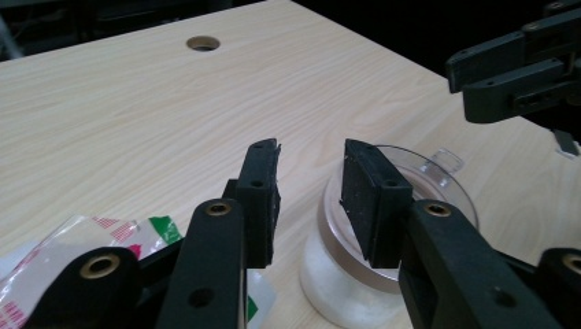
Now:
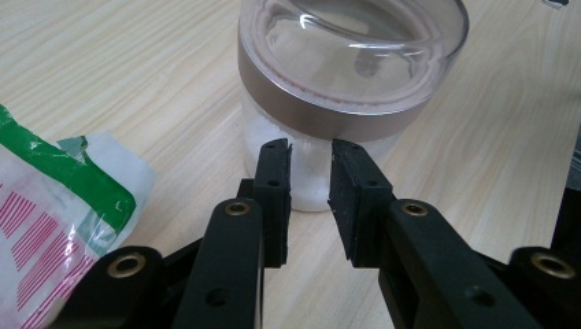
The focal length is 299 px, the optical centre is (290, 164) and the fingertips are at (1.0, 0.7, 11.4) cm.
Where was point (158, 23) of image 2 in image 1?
[244, 141]
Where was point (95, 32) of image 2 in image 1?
[199, 144]
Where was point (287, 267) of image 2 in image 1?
out of view
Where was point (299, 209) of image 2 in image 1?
[336, 322]
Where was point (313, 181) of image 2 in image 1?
[350, 304]
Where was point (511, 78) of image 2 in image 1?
[529, 219]
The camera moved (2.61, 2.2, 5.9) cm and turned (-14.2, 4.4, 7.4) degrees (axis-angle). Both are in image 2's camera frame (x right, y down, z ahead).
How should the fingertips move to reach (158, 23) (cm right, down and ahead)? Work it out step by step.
Match in image 1: (244, 141)
Lens distortion: small
Corrected for the turn = (244, 141) rotated by (14.2, -4.4, -7.4) degrees = (209, 71)
Shift in x = 209 - 158 = 51 px
Pixels from centre = 209 - 290 = -81 px
Depth = (focal length × move right - pixels from centre × move ahead) / shift = (299 × 2.61 - (-81) × 5.9) / 51 = (780.39 - (-477.9)) / 51 = 1258.29 / 51 = 24.7 cm
Right of the camera ≈ -11.0 cm
Down from the camera ≈ -11.8 cm
From the fingertips = (right, down, depth) - fingertips = (-11.0, -11.8, 24.7) - (1.0, 0.7, 11.4) = (-12.0, -12.5, 13.3) cm
Is that point where the fingertips would close? no
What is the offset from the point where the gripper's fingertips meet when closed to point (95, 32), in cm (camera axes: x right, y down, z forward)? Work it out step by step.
Match in image 1: (199, 144)
Lens distortion: small
Corrected for the turn = (199, 144) rotated by (14.2, -4.4, -7.4) degrees = (161, 80)
Shift in x = 161 - 95 = 66 px
Pixels from centre = 161 - 290 = -129 px
Depth = (focal length × move right - pixels from centre × move ahead) / shift = (299 × 2.61 - (-129) × 5.9) / 66 = (780.39 - (-761.1)) / 66 = 1541.49 / 66 = 23.4 cm
Right of the camera ≈ -15.5 cm
Down from the camera ≈ -10.5 cm
From the fingertips = (right, down, depth) - fingertips = (-15.5, -10.5, 23.4) - (1.0, 0.7, 11.4) = (-16.5, -11.2, 12.0) cm
Is that point where the fingertips would close? no
